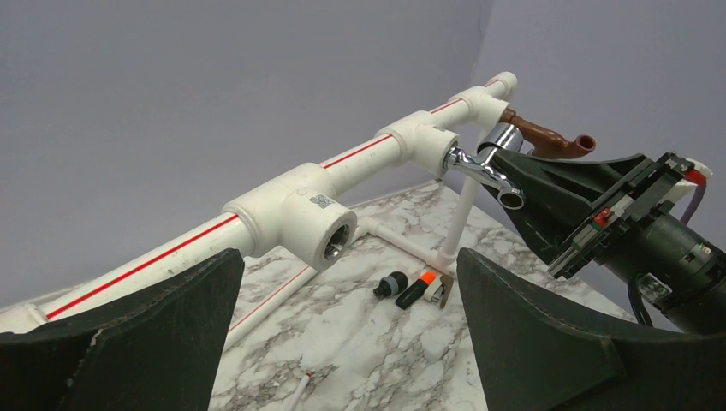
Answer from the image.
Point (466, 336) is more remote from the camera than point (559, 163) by fourteen inches.
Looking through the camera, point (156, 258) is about seven inches away.
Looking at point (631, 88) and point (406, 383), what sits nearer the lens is point (406, 383).
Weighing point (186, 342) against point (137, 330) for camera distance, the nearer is point (137, 330).
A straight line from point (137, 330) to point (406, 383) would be twenty-one inches long.
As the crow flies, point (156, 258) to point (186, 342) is three inches.
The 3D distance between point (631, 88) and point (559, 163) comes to twenty-one inches.
